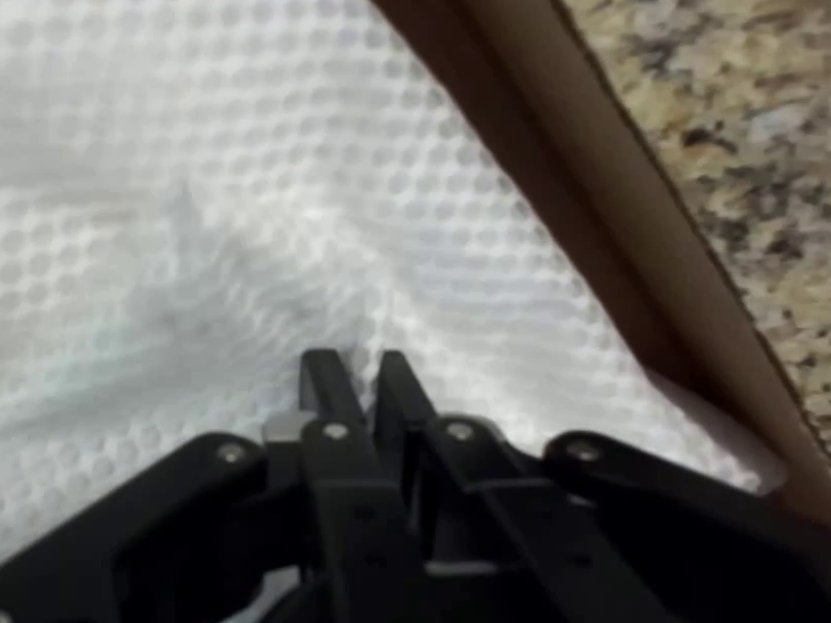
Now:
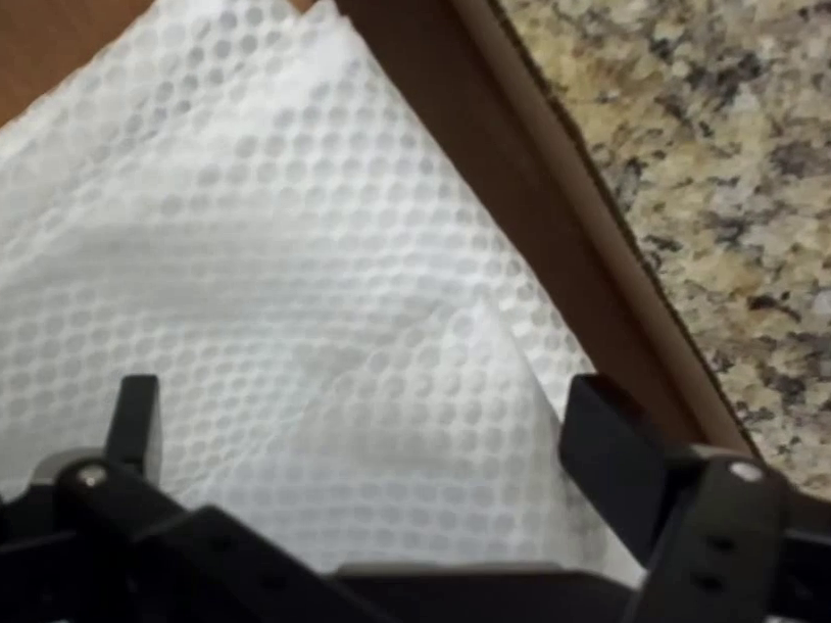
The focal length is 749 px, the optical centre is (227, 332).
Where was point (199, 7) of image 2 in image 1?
out of view
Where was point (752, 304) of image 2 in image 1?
[687, 141]
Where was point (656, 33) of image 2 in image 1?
out of view
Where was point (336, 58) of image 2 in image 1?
out of view
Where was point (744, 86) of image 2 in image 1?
out of view
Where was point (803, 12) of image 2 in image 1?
out of view
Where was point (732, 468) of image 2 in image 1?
on the gripper
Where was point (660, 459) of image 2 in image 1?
on the gripper
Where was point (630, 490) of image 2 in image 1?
on the gripper
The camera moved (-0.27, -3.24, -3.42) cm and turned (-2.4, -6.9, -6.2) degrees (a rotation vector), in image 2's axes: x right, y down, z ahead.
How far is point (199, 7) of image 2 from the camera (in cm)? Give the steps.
Match in image 1: out of view, so can't triangulate
Estimated depth ≈ 17.1 cm
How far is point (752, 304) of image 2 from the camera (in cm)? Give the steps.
Match in image 1: (687, 141)
Lens distortion: small
With the camera's turn undone = (687, 141) rotated by (2.4, 6.9, 6.2) degrees = (850, 150)
Disparity in y = 150 − 304 = -154 px
Pixels from centre = 150 − 332 = -182 px
Depth = (focal length × move down − pixels from centre × move ahead) / disparity = (749 × (-3.24) − (-182) × (-3.42)) / (-154) = (-2426.76 − 622.44) / (-154) = -3049.2 / (-154) = 19.8 cm
